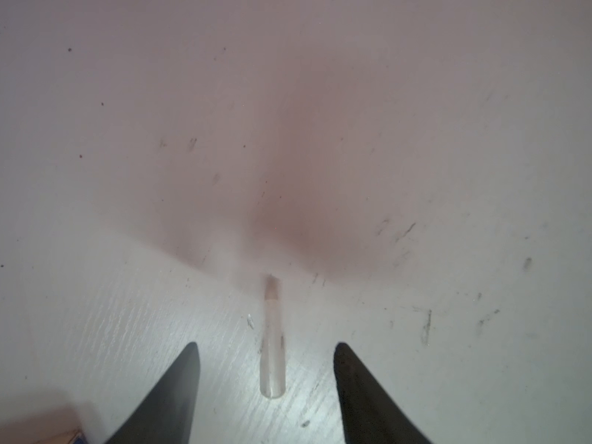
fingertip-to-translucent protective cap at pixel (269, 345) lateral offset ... right by 2 mm
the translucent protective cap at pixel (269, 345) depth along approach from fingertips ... 22 mm
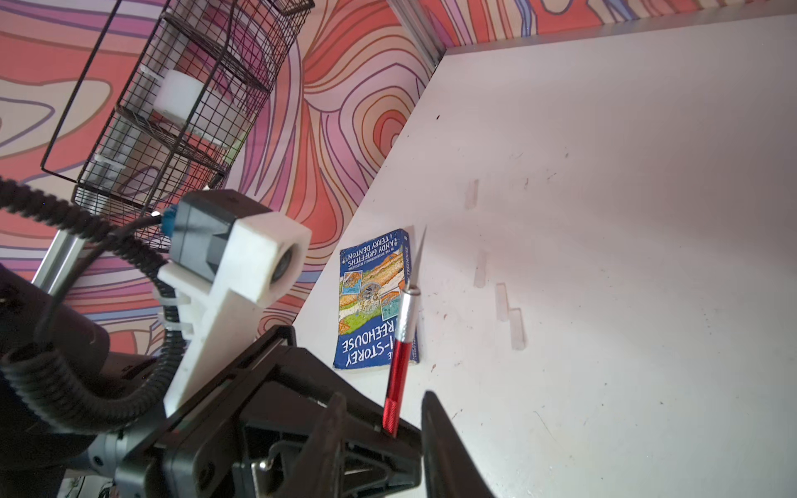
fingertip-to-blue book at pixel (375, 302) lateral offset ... left by 19 mm
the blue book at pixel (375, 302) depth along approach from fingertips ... 296 mm
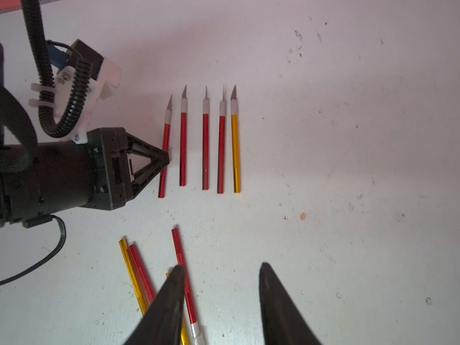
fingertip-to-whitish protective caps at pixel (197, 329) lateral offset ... left by 29 mm
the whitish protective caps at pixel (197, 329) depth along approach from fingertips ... 66 mm
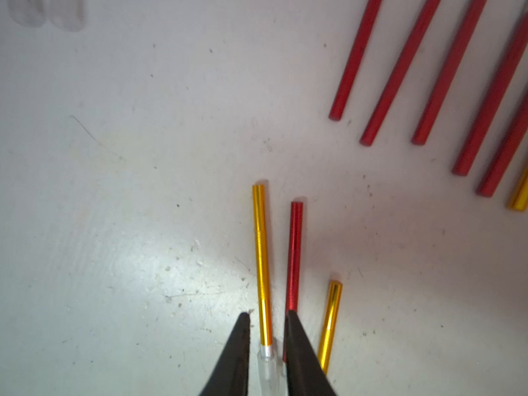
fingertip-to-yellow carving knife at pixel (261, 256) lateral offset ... left by 6 mm
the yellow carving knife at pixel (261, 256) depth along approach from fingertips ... 46 mm
